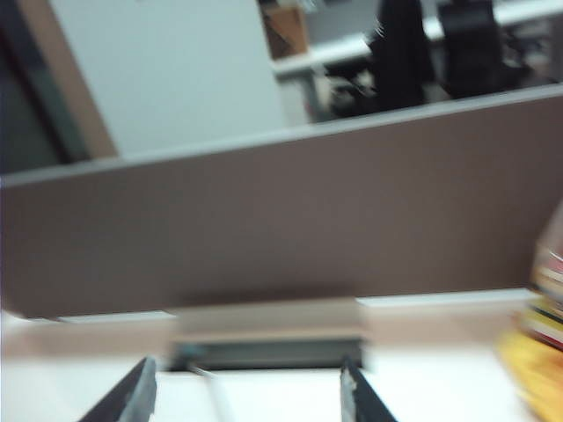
The estimated depth of the partition panel at (289, 221) from the camera is 66.0 centimeters.
The partition panel at (289, 221) lies at a distance from the surface at (237, 21) of about 182.3 centimeters.
Between the surface at (167, 377) and the surface at (463, 206), the distance is 57.1 centimeters.
